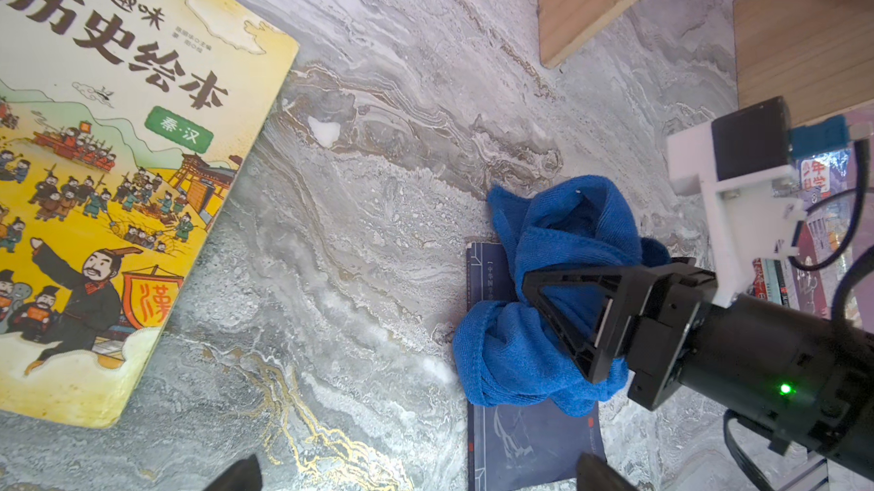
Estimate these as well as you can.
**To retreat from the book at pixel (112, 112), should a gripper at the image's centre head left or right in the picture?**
right

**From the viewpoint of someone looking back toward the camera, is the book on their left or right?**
right

